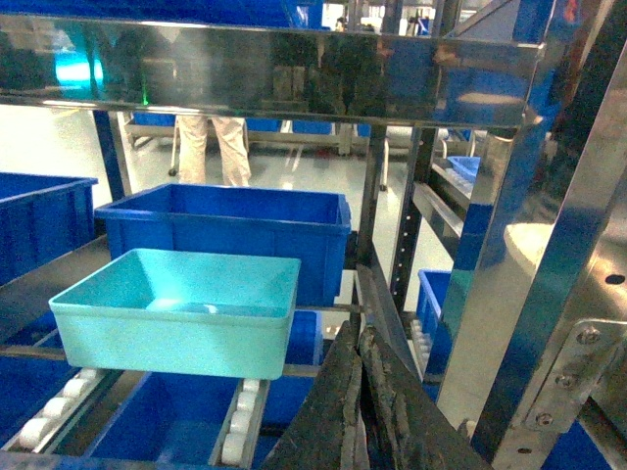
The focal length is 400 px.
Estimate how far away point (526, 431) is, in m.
0.310
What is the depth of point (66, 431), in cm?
47.0
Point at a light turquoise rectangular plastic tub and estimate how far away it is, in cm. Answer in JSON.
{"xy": [183, 298], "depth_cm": 75.6}
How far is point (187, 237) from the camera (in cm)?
74.8
